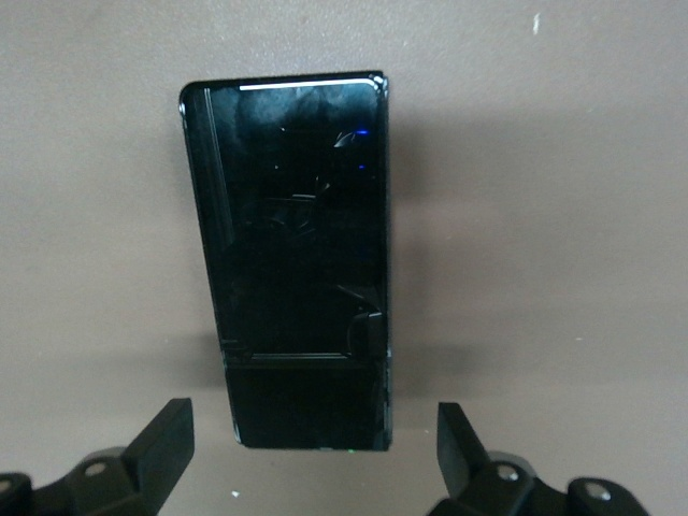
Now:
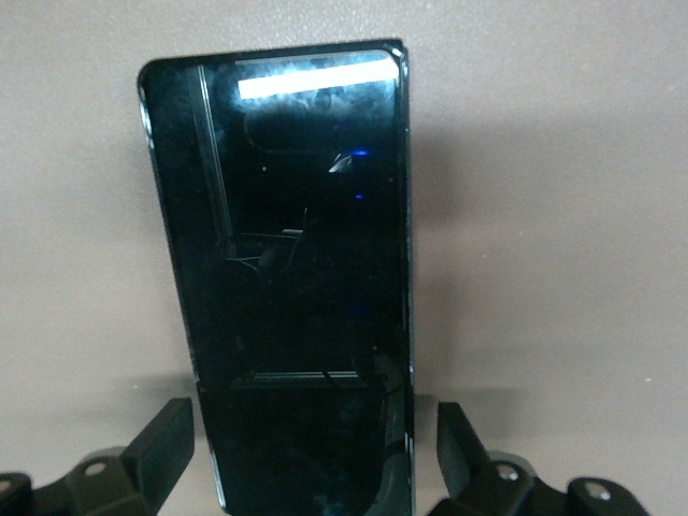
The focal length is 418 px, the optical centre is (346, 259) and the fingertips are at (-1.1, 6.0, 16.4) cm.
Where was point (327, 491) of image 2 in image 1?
[323, 426]
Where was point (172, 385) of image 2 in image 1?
[199, 340]
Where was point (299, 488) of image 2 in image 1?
[301, 424]
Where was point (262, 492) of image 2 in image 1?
[273, 428]
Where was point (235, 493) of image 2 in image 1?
[251, 429]
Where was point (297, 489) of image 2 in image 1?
[300, 425]
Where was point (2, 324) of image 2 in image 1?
[59, 287]
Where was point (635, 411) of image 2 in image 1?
[571, 363]
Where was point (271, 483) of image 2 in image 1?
[279, 423]
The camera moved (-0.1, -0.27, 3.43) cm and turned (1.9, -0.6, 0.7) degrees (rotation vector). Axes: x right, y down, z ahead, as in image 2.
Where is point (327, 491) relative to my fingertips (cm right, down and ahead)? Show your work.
Same point in image 1: (323, 426)
Lens distortion: small
Without the rotation = (323, 426) rotated by (-1.9, 0.6, -0.7) degrees = (329, 442)
Shift in y = 442 - 491 = -49 px
Pixels from centre = 442 - 259 = 183 px
Depth = (focal length × move down - pixels from centre × move ahead) / shift = (418 × (-0.27) - 183 × 3.43) / (-49) = (-112.86 - 627.69) / (-49) = -740.55 / (-49) = 15.1 cm
Right of the camera = (x - centre x) × depth / focal length = (327 - 346) × 15.1 / 418 = -0.7 cm
Down from the camera = (y - centre y) × depth / focal length = (491 - 259) × 15.1 / 418 = 8.4 cm
From the fingertips = (right, down, depth) - fingertips = (-0.7, 8.4, 15.1) - (-1.1, 6.0, 16.4) = (0.4, 2.4, -1.3) cm
Would the fingertips close on that exact spot? no
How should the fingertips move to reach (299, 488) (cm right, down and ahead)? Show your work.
Same point in image 1: (301, 424)
Lens distortion: small
Without the rotation = (301, 424) rotated by (-1.9, 0.6, -0.7) degrees = (307, 441)
Shift in y = 441 - 488 = -47 px
Pixels from centre = 441 - 259 = 182 px
Depth = (focal length × move down - pixels from centre × move ahead) / shift = (418 × (-0.27) - 182 × 3.43) / (-47) = (-112.86 - 624.26) / (-47) = -737.12 / (-47) = 15.7 cm
Right of the camera = (x - centre x) × depth / focal length = (299 - 346) × 15.7 / 418 = -1.8 cm
Down from the camera = (y - centre y) × depth / focal length = (488 - 259) × 15.7 / 418 = 8.6 cm
From the fingertips = (right, down, depth) - fingertips = (-1.8, 8.6, 15.7) - (-1.1, 6.0, 16.4) = (-0.7, 2.6, -0.7) cm
Would the fingertips close on that exact spot? no
